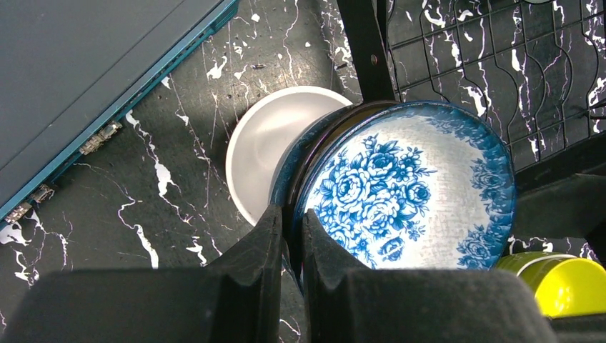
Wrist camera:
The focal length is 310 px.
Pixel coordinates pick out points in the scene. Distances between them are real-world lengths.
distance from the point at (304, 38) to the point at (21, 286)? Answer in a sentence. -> The 3D distance between the point at (304, 38) and the point at (21, 286) comes to 31.4 cm.
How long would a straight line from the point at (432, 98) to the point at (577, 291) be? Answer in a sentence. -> Going straight from the point at (432, 98) to the point at (577, 291) covers 27.2 cm.
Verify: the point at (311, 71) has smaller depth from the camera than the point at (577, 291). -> yes
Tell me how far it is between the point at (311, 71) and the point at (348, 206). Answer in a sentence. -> The distance from the point at (311, 71) to the point at (348, 206) is 16.0 cm.
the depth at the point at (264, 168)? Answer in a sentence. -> The camera's distance to the point at (264, 168) comes out to 26.9 cm.
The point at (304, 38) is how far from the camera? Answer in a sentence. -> The point at (304, 38) lies at roughly 26.7 cm from the camera.
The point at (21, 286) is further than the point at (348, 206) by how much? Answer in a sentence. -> Behind the point at (348, 206), at a greater camera distance, sits the point at (21, 286), by 9.4 cm.
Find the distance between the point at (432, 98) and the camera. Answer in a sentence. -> The camera's distance to the point at (432, 98) comes out to 30.7 cm.
